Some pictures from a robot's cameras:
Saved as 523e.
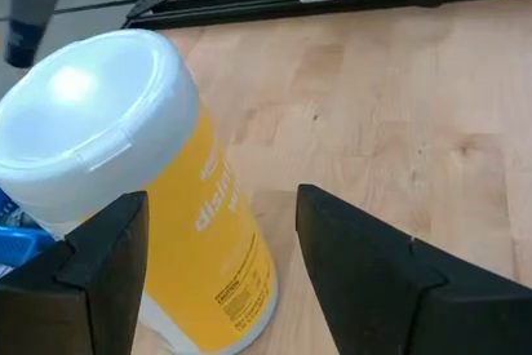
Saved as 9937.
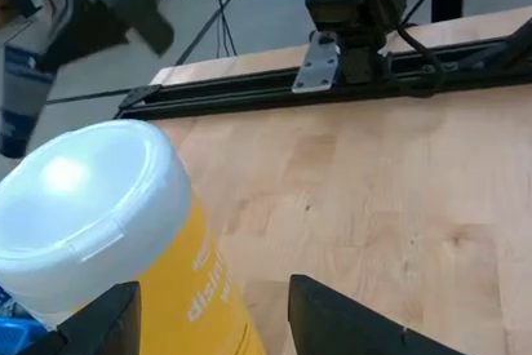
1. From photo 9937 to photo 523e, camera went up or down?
Down
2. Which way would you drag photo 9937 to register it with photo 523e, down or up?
Up
